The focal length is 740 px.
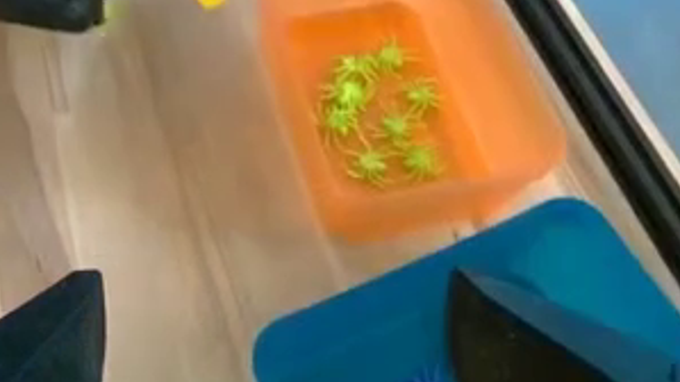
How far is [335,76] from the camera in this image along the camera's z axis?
47.7 centimetres

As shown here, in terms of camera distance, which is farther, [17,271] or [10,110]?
[10,110]

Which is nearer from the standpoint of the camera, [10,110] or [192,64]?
[10,110]

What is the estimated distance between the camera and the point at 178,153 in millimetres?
435

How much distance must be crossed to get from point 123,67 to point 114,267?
0.140 meters

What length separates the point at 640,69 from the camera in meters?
1.696

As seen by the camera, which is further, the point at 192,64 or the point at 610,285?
the point at 192,64

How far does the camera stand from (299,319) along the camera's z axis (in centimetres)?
33.4

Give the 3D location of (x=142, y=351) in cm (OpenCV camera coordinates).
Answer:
(-10.3, 8.3, 37.4)

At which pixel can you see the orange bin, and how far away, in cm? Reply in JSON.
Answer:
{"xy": [471, 35], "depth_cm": 48.7}

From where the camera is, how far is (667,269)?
1.449 ft

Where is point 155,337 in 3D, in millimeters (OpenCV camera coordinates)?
(-97, 77, 379)

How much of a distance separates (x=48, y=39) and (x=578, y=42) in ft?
1.126

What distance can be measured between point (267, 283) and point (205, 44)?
172 millimetres

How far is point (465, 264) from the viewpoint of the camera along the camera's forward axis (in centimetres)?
38.3

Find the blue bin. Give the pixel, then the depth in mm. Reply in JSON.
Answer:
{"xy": [612, 299], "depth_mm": 386}

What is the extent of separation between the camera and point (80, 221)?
404 mm

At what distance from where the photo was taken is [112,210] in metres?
0.410

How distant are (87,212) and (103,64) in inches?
4.23
